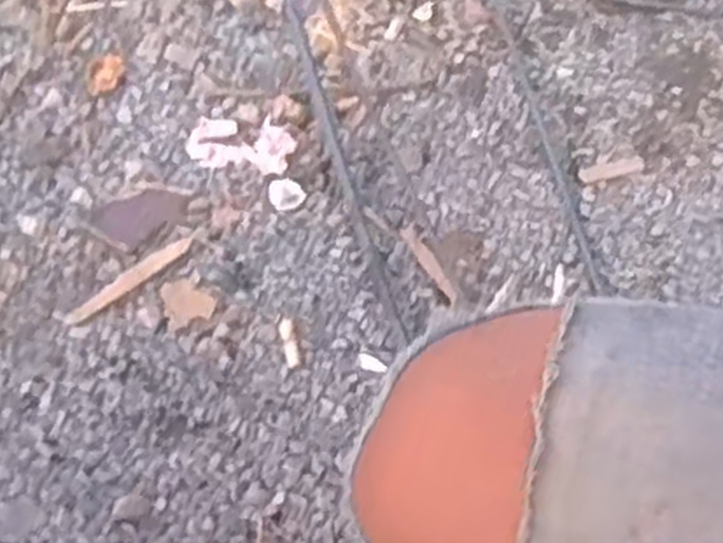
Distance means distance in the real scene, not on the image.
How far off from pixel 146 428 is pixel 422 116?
345mm

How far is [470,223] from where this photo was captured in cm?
79.9

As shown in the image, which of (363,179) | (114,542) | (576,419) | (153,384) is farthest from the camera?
(363,179)

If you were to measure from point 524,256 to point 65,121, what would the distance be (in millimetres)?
405

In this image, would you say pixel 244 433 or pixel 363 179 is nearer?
pixel 244 433

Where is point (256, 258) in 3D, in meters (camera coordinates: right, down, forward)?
(-0.080, -0.009, 0.794)

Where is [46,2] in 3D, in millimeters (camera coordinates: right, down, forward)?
(-284, -242, 973)

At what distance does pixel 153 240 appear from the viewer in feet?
2.633

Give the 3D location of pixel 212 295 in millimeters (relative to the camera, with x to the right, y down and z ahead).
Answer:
(-111, 19, 774)

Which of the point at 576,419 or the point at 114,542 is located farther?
the point at 114,542

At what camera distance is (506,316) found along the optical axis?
0.403 meters

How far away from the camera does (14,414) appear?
73.9 centimetres

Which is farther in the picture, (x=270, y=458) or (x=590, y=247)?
(x=590, y=247)

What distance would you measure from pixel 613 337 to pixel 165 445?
16.80 inches

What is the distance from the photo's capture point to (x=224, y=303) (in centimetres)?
77.1

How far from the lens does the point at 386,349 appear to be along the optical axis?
0.743 m

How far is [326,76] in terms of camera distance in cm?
89.6

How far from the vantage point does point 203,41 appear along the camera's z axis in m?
0.933

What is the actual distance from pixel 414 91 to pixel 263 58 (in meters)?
0.137

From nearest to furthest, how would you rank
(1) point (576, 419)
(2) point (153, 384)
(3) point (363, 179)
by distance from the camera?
1. (1) point (576, 419)
2. (2) point (153, 384)
3. (3) point (363, 179)

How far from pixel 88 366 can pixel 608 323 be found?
0.483 m

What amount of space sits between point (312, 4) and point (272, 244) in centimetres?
26.2

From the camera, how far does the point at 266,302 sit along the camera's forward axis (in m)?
0.772
